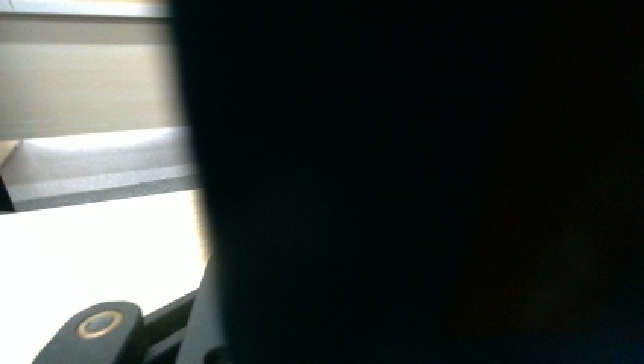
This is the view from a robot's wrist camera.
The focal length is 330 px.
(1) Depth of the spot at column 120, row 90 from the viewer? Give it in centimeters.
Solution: about 115.3 cm
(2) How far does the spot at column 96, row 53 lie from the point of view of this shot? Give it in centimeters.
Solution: about 106.5 cm
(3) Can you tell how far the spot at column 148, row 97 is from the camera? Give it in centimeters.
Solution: about 121.2 cm
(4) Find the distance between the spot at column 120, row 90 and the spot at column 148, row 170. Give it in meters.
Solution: about 0.381 m
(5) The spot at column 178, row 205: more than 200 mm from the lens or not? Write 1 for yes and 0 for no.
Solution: 1
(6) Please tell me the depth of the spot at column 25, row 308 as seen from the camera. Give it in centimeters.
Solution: about 24.9 cm
